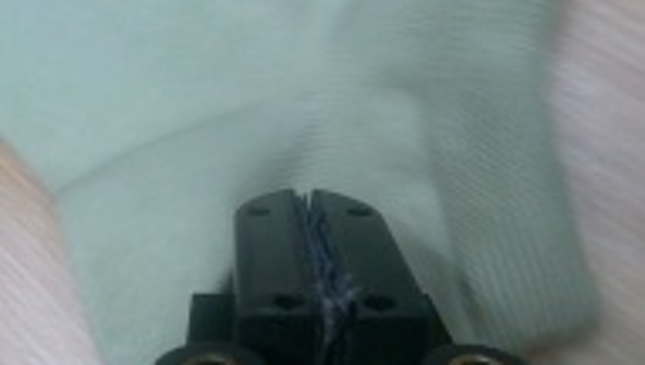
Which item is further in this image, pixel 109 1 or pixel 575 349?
pixel 109 1

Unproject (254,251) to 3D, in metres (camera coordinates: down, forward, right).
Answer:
(0.008, 0.086, -0.008)

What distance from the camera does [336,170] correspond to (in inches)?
4.13

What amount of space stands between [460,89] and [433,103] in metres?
0.01

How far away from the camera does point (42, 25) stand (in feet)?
0.46

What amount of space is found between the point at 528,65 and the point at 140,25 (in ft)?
0.23

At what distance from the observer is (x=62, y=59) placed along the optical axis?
0.14 meters

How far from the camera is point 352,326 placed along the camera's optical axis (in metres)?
0.07

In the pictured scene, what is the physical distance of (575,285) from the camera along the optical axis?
10.7 centimetres

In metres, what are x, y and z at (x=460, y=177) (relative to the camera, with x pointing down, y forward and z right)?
(-0.001, 0.100, 0.018)

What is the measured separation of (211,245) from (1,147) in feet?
0.20

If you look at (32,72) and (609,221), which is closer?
(609,221)

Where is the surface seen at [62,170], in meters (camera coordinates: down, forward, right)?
(-0.002, 0.129, -0.047)

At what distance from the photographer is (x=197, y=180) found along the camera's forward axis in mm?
105

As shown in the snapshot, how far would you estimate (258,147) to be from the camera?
107mm

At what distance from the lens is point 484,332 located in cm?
9.2

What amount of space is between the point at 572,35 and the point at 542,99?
0.042 ft

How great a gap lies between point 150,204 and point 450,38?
0.186ft

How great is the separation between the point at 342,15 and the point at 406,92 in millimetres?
30

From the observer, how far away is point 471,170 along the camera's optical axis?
0.341 ft

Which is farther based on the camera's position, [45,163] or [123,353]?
[45,163]
